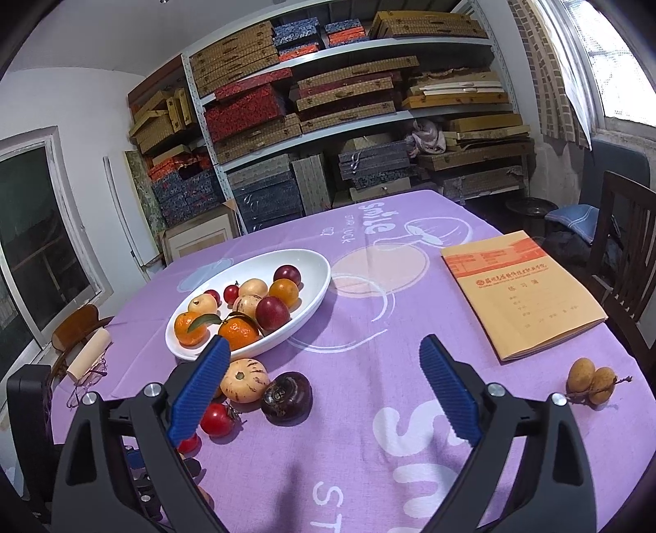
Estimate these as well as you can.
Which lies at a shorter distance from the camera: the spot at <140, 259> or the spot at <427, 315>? The spot at <427, 315>.
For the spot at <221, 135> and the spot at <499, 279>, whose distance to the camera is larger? The spot at <221, 135>.
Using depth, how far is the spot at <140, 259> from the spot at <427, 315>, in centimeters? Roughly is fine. ~174 centimeters.
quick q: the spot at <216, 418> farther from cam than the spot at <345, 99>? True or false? False.
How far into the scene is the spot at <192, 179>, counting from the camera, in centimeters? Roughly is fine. ~145 centimeters.
